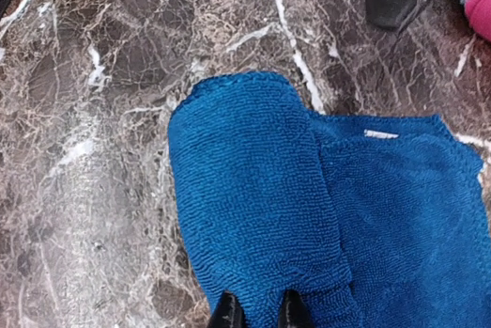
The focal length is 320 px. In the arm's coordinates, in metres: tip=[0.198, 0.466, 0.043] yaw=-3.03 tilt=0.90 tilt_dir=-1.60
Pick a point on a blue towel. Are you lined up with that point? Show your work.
Blue towel: pixel (297, 198)
Going straight down, the gripper lands at: (246, 296)
Error right in the picture ≈ 0.007 m
Error up in the picture ≈ 0.030 m
Picture right, in the arm's axes = (cos(yaw), sin(yaw)) = (cos(-3.03), sin(-3.03)) = (-0.994, -0.111)
Picture up, in the arm's axes = (-sin(yaw), cos(yaw)) = (0.111, -0.994)
Move = error right × picture right + error up × picture up = 0.007 × (-0.994, -0.111) + 0.030 × (0.111, -0.994) = (-0.004, -0.031) m
Goal = tip + move = (0.198, 0.466) + (-0.004, -0.031) = (0.194, 0.435) m
Length of the move = √((-0.004)² + (-0.031)²) = 0.031 m
Lined up (within 0.02 m)? 0.031 ≥ 0.02, so no
